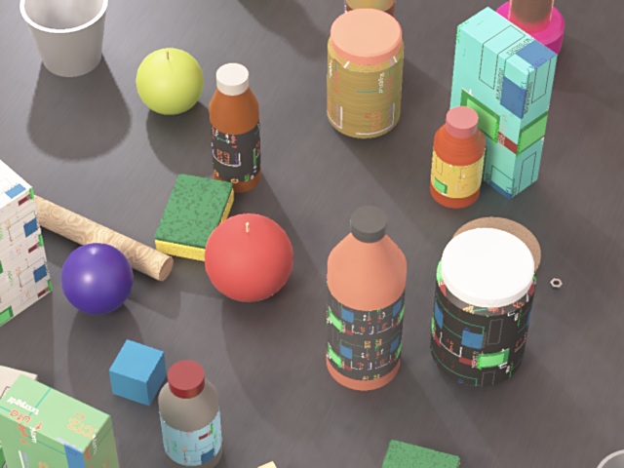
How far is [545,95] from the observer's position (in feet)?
4.963

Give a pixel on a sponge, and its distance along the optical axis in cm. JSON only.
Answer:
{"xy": [193, 215], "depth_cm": 154.7}

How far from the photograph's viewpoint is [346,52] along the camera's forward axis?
1562mm

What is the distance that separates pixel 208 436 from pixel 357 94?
41.5 centimetres

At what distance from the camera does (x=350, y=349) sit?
1402 mm

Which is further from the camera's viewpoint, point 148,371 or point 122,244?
point 122,244

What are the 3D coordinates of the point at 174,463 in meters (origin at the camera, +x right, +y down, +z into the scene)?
(-0.119, 0.198, 1.383)

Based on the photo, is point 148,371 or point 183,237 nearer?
point 148,371

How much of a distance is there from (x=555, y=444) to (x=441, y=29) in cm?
54.1

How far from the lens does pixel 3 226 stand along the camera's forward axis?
55.52 inches

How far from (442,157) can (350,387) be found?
25.0 centimetres

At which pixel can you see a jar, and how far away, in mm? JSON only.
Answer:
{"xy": [365, 73], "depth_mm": 1571}

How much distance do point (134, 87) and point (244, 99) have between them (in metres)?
0.220

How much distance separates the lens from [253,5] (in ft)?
5.844

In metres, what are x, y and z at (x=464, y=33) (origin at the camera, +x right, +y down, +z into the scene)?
(0.143, -0.188, 1.503)

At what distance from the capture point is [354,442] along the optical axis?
141.0 cm

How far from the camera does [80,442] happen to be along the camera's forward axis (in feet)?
3.882

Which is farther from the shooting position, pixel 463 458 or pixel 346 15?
pixel 346 15

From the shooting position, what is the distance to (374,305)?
1352 millimetres
